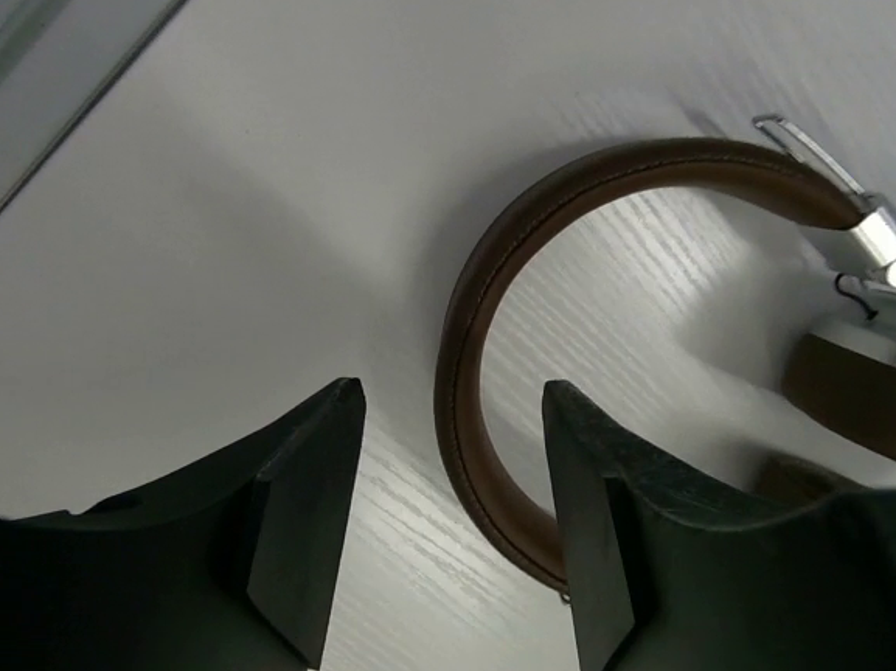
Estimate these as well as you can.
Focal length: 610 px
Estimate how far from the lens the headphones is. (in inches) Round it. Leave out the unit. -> 7
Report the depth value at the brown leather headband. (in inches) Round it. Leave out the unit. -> 7
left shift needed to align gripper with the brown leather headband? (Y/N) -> N
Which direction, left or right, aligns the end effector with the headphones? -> right
